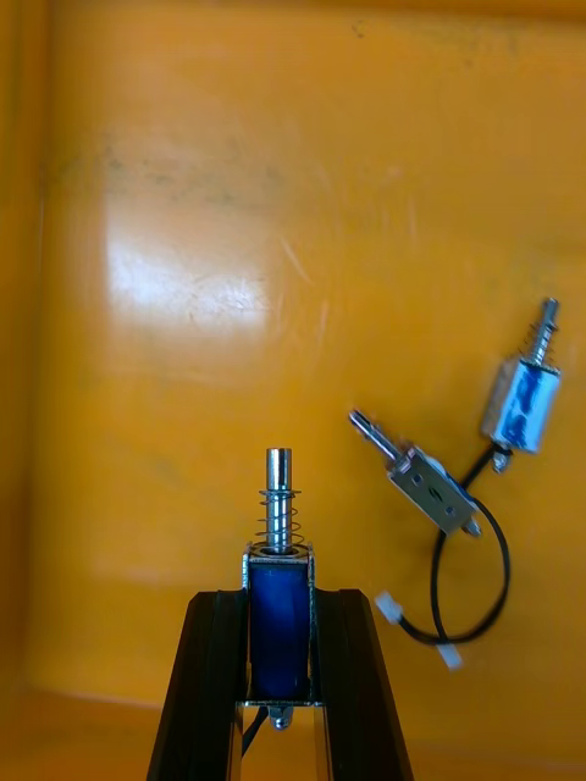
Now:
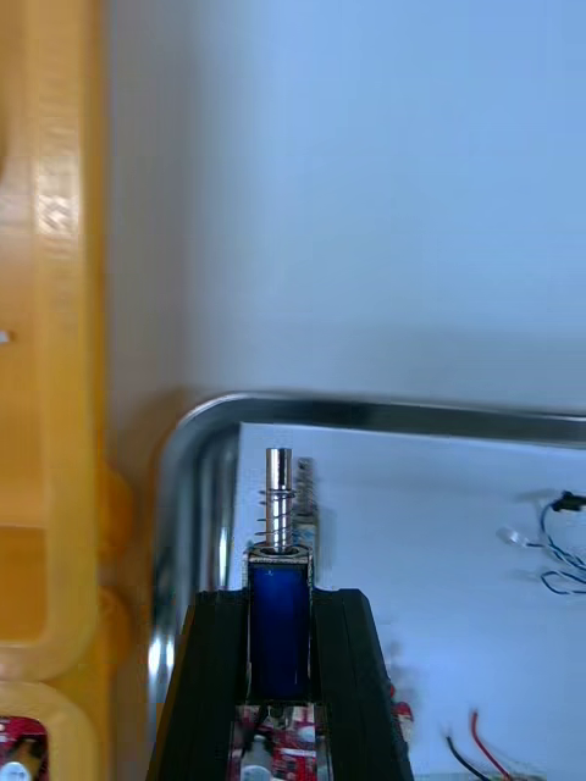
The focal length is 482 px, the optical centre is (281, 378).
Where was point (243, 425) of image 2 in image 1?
out of view
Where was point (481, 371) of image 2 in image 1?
out of view
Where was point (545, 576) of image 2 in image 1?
out of view
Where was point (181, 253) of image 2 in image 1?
out of view
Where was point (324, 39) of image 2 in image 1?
out of view
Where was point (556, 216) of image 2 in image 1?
out of view
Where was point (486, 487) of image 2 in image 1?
out of view
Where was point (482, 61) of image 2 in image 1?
out of view
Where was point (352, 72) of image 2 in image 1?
out of view
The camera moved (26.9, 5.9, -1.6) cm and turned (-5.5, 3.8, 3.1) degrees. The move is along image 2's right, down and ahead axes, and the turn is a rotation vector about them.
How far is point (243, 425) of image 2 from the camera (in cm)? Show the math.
Same point in image 1: out of view, so can't triangulate
Depth ≈ 21.0 cm
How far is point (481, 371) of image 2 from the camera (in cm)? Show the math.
Same point in image 1: out of view, so can't triangulate
Depth ≈ 21.0 cm
